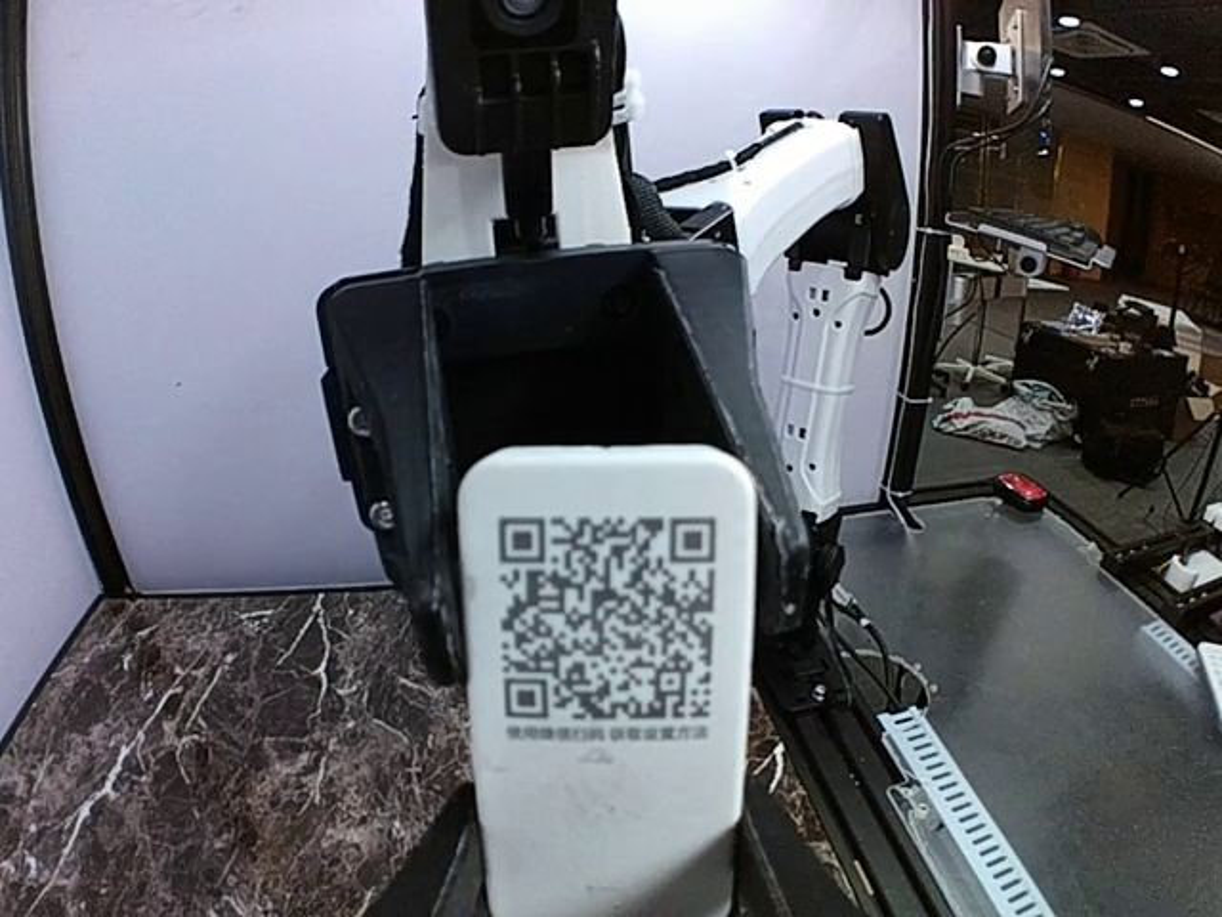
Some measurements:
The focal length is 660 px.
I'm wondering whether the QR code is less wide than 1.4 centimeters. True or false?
False.
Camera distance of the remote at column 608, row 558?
I'd estimate 7.6 centimeters.
